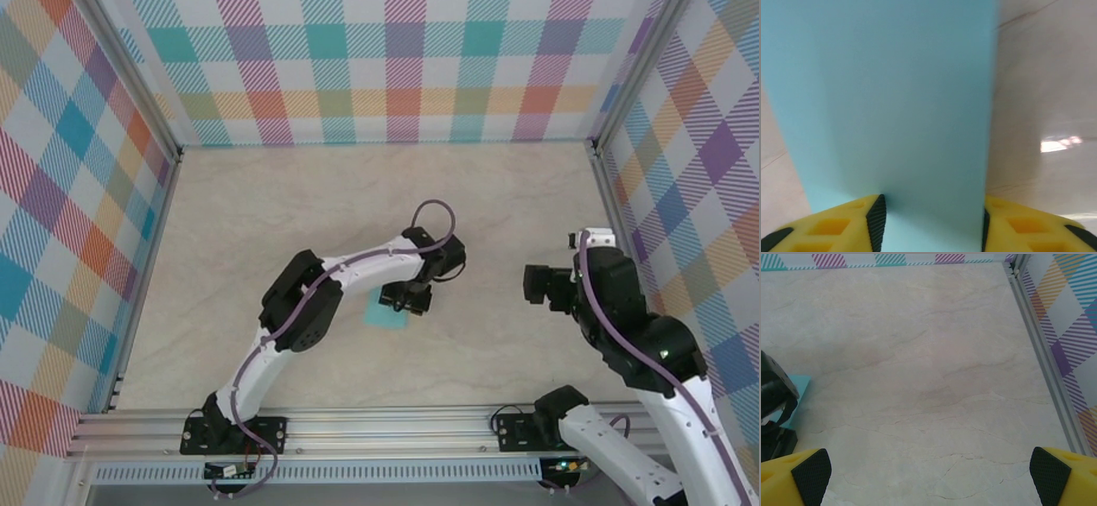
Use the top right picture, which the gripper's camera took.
### What is the depth value of the table @ <1044, 78>?
[a] 12 centimetres [b] 7 centimetres [c] 23 centimetres
[b]

### Guess how far the point at <1001, 12> is from the lens.
[a] 10 centimetres [b] 6 centimetres [c] 4 centimetres [d] 2 centimetres
[b]

### Estimate the camera's range to the point at <849, 113>.
[a] 17 centimetres [b] 8 centimetres
[b]

### Estimate the distance from the camera to the point at <883, 178>.
[a] 9 centimetres [b] 16 centimetres
[a]

### Give me the range from the camera to the point at <963, 124>.
[a] 15 centimetres [b] 7 centimetres [c] 3 centimetres
[b]

### What's the camera depth reading for the point at <1027, 187>?
[a] 8 centimetres [b] 5 centimetres
[a]

### Calculate the distance from the point at <849, 113> to the point at <966, 193>.
[a] 6 centimetres [b] 3 centimetres
[a]

### What's the camera's distance to the point at <966, 193>?
[a] 2 centimetres [b] 8 centimetres [c] 3 centimetres [d] 5 centimetres
[b]

